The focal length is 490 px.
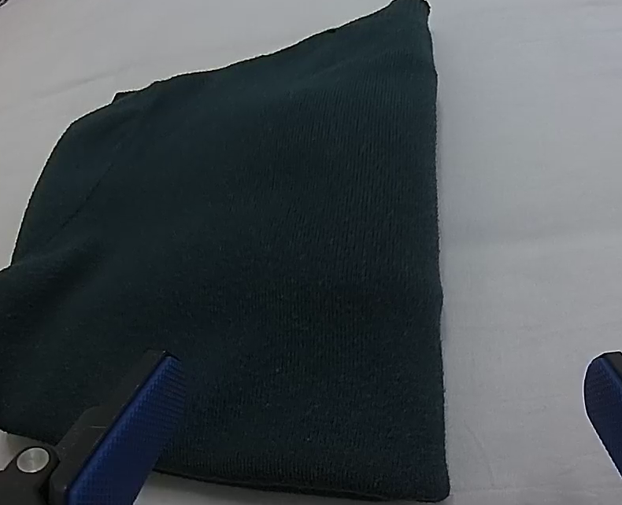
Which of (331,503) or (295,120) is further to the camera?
(295,120)

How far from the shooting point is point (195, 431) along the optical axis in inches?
7.32

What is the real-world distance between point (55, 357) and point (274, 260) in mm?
122

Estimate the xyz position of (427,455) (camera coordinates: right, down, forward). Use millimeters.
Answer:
(40, 75, 163)

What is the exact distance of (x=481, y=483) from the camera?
166 mm

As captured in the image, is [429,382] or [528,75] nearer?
[429,382]

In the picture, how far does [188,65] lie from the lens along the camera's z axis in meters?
0.389

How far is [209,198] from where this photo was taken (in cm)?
23.1

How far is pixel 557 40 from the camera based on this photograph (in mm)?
291

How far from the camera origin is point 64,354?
0.701 feet

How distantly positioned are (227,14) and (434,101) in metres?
0.273

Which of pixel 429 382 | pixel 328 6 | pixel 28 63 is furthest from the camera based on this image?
pixel 28 63

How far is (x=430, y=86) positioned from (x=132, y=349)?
20.8cm

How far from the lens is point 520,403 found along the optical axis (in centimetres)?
17.8

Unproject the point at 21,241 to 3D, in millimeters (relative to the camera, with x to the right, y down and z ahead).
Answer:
(-184, -4, 269)

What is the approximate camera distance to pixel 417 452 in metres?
0.164

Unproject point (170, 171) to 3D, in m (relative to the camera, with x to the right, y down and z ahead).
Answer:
(-0.077, -0.042, 0.254)

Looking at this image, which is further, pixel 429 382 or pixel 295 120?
pixel 295 120

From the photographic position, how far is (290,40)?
1.211 ft

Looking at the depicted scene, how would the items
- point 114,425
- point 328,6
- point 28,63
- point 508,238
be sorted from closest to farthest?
1. point 114,425
2. point 508,238
3. point 328,6
4. point 28,63

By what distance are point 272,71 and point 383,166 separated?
0.383 feet

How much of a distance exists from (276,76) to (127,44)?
0.873 feet

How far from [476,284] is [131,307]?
0.159m
